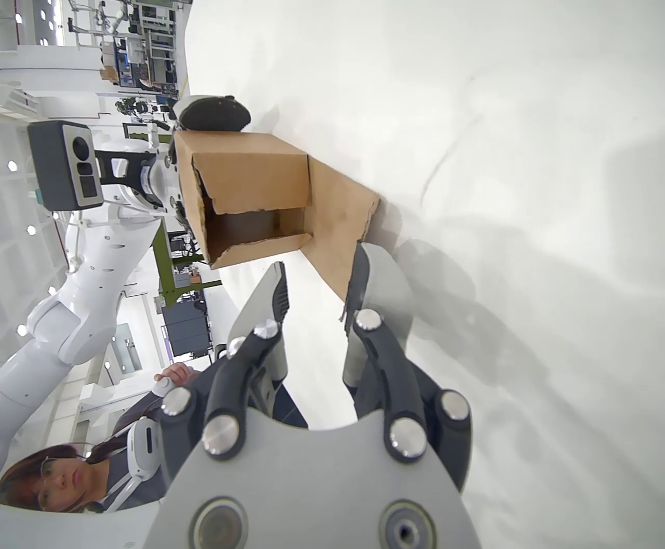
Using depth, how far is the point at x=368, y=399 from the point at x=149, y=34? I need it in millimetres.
Best guess: 5749 mm.
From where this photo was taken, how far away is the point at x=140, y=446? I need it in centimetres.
About 64.4 cm.
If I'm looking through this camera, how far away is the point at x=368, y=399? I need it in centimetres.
Roughly 7.2 cm from the viewpoint.
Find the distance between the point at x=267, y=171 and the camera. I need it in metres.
The camera is 0.164 m from the point at x=267, y=171.
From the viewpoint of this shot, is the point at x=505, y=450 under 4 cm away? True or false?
false
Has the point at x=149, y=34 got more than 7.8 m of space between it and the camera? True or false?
false
